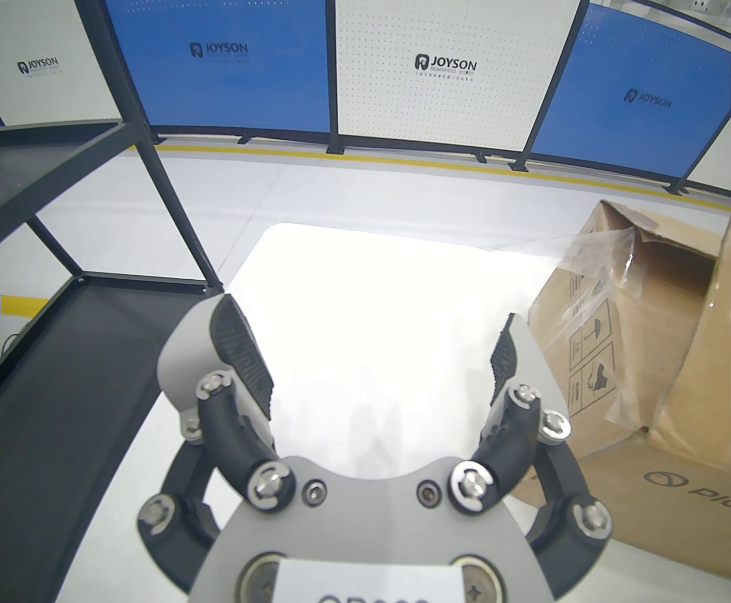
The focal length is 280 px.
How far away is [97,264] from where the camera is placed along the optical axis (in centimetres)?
117.6

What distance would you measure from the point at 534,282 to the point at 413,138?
205.7 centimetres

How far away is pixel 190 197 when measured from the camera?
62.09 inches

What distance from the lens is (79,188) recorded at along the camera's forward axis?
155.8 cm

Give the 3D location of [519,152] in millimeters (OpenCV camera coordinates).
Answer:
(1153, -1182, 2093)

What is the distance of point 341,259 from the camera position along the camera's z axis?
1.362 ft

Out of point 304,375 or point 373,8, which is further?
point 373,8

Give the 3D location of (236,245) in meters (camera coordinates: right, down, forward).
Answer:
(-0.674, -0.283, 1.335)

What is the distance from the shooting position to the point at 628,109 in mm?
1799

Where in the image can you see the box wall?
(629,342)

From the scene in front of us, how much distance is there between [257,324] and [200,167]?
6.798ft

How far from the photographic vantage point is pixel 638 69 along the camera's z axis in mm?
1604

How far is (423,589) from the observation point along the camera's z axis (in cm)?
4.7

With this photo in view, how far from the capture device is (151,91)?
1.767 meters

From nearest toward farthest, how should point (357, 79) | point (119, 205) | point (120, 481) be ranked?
1. point (120, 481)
2. point (119, 205)
3. point (357, 79)

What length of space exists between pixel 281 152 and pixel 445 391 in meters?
2.282

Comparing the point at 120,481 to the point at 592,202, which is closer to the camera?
the point at 120,481

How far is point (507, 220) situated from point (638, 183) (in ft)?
5.614
